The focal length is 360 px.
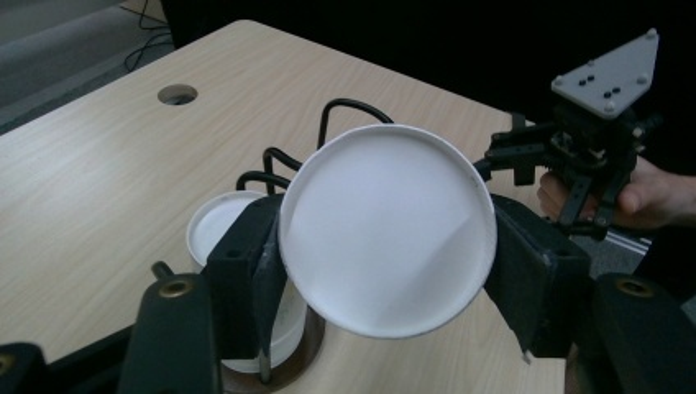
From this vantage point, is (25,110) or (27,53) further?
(27,53)

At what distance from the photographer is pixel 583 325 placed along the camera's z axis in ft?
0.224

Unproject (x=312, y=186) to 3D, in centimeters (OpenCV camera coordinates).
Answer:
(-0.9, -0.3, 8.6)

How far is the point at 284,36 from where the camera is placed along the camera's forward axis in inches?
23.99

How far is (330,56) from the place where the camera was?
583 millimetres

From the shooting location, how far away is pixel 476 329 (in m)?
0.306

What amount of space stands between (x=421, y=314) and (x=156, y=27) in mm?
2214

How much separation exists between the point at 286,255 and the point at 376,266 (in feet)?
0.071

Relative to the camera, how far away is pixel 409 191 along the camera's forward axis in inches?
3.37

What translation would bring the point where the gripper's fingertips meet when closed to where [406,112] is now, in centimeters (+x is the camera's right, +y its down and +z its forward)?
(7.2, -12.9, 39.5)

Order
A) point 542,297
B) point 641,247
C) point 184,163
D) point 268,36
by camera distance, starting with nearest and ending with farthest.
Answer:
point 542,297 → point 184,163 → point 268,36 → point 641,247

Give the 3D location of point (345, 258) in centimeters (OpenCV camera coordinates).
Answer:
(-0.1, 1.5, 8.5)

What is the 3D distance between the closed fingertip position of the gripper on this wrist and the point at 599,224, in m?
0.213

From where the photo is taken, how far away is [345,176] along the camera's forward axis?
8.6cm

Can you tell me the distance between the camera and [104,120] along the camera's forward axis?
0.415 metres

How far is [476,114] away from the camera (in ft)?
1.729

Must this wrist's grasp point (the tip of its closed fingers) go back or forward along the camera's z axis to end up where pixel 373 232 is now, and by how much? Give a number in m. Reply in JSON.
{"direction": "back", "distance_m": 0.028}

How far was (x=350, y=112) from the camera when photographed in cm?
48.9

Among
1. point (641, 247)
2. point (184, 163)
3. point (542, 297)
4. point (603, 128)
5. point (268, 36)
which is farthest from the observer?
point (641, 247)

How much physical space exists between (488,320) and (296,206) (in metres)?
0.284

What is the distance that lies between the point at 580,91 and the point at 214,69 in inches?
18.03

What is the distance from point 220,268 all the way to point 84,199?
0.357m

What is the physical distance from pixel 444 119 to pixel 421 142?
449 millimetres

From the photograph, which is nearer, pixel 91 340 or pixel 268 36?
pixel 91 340

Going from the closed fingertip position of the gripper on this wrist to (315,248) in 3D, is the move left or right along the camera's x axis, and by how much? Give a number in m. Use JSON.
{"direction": "left", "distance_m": 0.017}

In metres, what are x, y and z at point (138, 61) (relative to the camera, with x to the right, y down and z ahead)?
(-0.962, -0.623, 1.620)

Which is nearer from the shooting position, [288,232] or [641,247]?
[288,232]
